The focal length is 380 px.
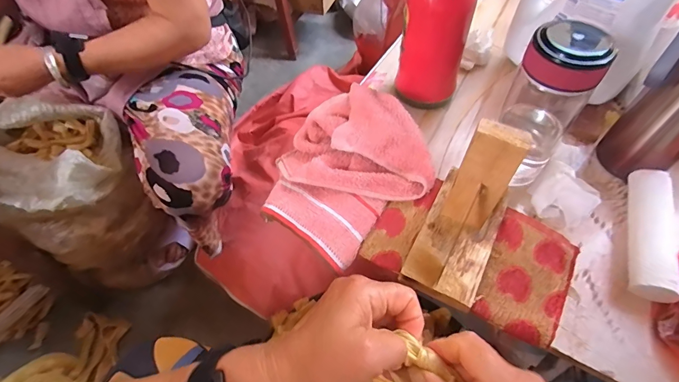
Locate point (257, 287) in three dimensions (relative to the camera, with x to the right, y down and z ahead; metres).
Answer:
(-0.154, 0.182, 0.716)

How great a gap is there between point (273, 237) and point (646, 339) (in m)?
0.556

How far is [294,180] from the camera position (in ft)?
1.463

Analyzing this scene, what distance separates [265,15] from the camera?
145.6 centimetres

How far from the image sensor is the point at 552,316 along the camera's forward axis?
0.352m

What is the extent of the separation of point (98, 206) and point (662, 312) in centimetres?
80.6

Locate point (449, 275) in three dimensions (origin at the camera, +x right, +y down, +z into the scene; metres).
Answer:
(0.105, 0.081, 0.363)

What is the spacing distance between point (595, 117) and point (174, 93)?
0.623 m

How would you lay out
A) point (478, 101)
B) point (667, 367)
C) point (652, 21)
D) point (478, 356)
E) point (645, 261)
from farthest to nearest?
point (478, 101) > point (652, 21) > point (645, 261) > point (667, 367) > point (478, 356)

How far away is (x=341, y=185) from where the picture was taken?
0.431 m

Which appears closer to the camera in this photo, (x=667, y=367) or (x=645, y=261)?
(x=667, y=367)

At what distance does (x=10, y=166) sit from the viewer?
2.208 ft

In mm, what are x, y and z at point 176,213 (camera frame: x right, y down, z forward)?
(-243, 33, 565)

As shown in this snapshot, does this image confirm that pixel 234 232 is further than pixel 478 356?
Yes

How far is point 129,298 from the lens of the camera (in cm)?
86.3

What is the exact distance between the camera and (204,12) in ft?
1.995

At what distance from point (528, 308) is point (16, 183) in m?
0.793

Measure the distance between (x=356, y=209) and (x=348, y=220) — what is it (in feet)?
0.053

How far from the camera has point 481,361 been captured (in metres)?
0.233

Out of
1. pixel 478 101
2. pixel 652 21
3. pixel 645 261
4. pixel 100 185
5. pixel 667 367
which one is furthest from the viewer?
pixel 100 185

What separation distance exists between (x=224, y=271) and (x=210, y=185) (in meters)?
0.239

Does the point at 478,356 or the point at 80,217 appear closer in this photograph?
the point at 478,356

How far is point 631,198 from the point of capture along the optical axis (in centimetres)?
41.7
